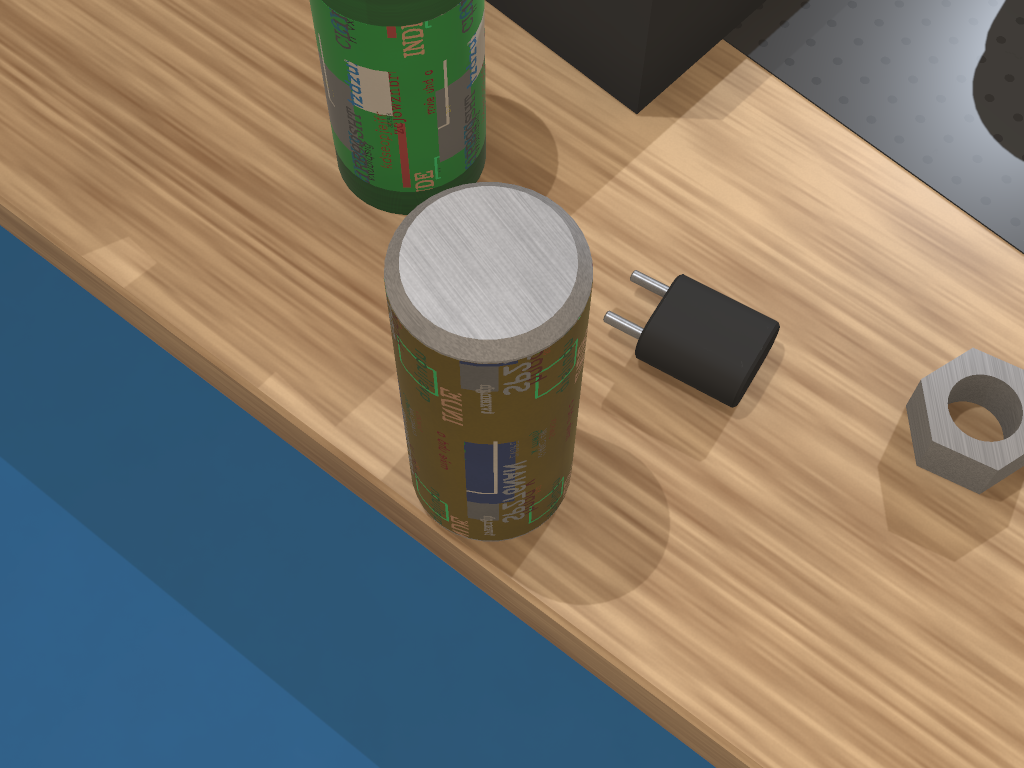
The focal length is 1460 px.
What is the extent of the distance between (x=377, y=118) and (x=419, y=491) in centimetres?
12.3

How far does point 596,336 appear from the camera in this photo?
1.669 feet

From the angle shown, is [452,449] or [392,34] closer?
[452,449]

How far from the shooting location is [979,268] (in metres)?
0.52

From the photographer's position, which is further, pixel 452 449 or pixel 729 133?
pixel 729 133

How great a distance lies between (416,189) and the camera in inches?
20.31

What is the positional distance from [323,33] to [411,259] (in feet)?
0.41

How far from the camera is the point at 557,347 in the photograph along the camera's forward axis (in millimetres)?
364

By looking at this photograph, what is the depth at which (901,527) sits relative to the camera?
0.48m

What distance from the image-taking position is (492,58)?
1.846 feet

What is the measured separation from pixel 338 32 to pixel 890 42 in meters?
0.23

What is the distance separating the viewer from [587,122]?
1.803 ft

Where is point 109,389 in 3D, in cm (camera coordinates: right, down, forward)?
(-34.9, 0.5, 126.6)

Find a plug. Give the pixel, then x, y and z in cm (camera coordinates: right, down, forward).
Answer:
[701, 337], at (6.3, -1.5, 48.6)

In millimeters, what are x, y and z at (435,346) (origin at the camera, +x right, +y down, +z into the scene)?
(-19, -9, 359)

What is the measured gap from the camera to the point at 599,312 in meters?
0.51

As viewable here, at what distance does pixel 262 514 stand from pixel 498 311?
889 millimetres

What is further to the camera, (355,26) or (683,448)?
(683,448)
